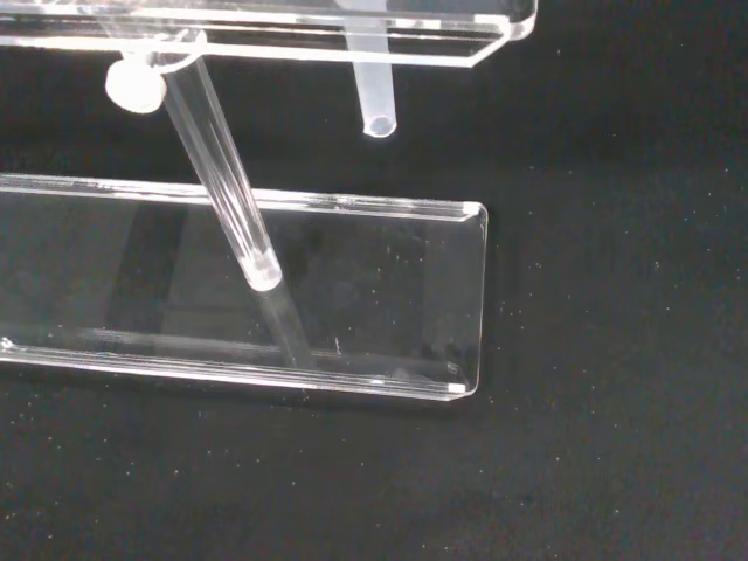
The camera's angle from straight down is 29°.
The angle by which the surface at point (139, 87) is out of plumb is 35°.
